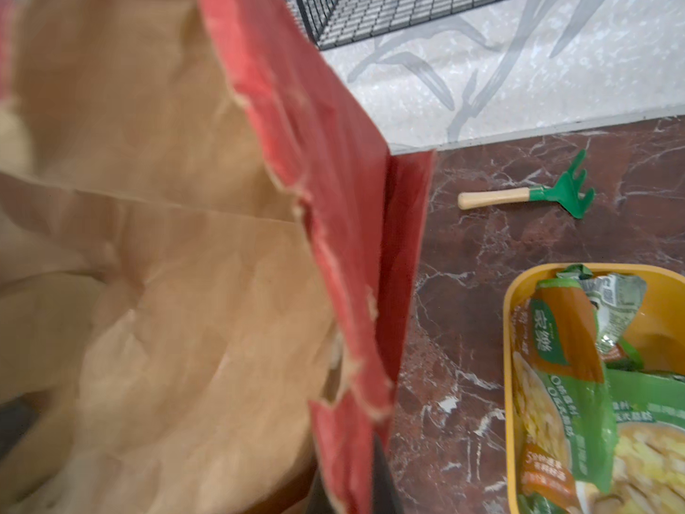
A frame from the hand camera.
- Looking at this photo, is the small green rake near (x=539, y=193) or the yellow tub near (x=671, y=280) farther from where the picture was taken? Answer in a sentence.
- As for the small green rake near (x=539, y=193) and the yellow tub near (x=671, y=280), the farther away is the small green rake.
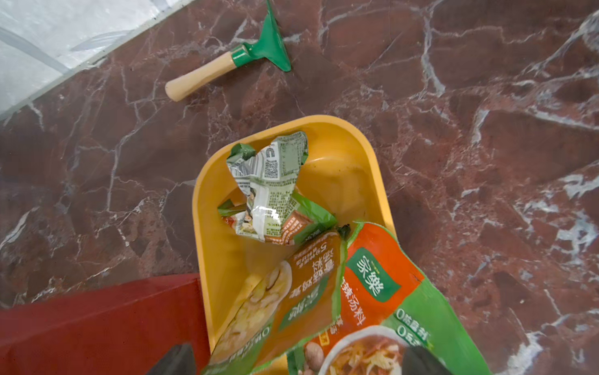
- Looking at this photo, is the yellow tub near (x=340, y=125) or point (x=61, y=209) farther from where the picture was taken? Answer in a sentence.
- As for the yellow tub near (x=340, y=125) and point (x=61, y=209), the farther away is point (x=61, y=209).
